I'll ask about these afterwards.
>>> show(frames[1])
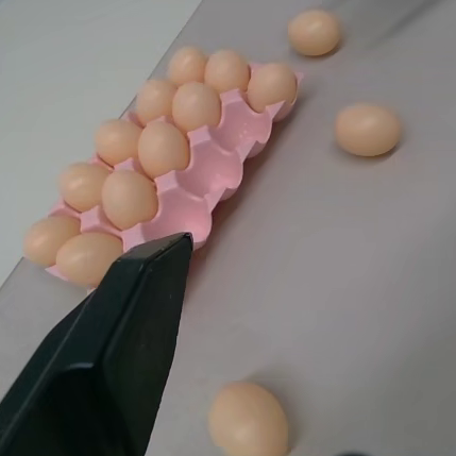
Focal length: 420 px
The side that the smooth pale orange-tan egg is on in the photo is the left.
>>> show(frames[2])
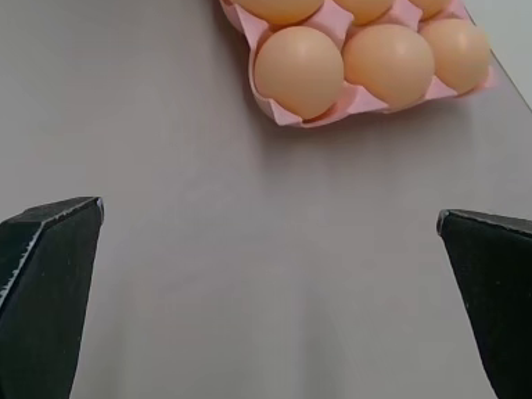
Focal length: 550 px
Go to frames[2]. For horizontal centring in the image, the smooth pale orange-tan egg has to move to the left.
